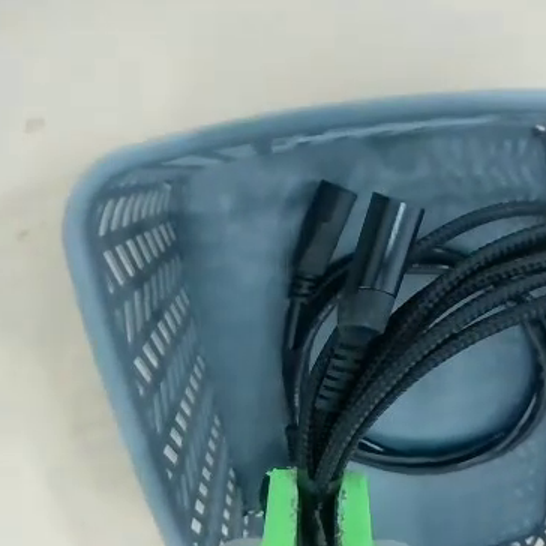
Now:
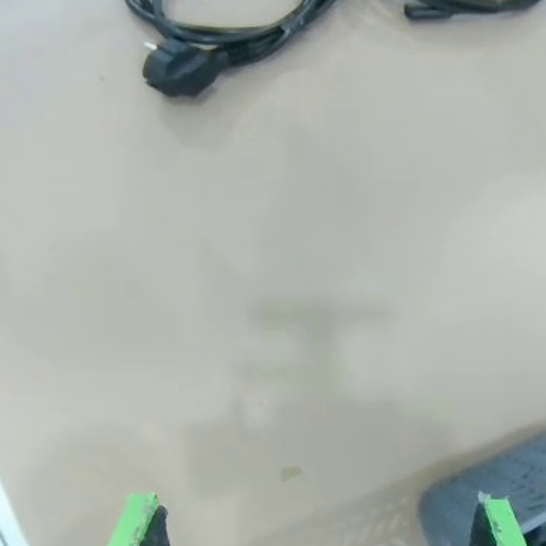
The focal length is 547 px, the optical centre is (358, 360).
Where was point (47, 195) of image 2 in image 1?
out of view
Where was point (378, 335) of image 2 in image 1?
out of view
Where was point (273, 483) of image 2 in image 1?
[15, 136]
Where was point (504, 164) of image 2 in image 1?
out of view
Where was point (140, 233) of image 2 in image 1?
out of view
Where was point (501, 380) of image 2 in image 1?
[314, 55]
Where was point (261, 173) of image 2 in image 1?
out of view
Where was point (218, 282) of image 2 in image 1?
out of view
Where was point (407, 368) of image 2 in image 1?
[193, 17]
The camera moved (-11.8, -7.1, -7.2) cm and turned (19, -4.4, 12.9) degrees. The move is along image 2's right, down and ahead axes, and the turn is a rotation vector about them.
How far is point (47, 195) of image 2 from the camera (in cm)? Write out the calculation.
Same point in image 1: out of view, so can't triangulate
Estimated depth: about 30.6 cm
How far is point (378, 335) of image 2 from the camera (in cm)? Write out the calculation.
Same point in image 1: out of view, so can't triangulate
Estimated depth: about 33.7 cm
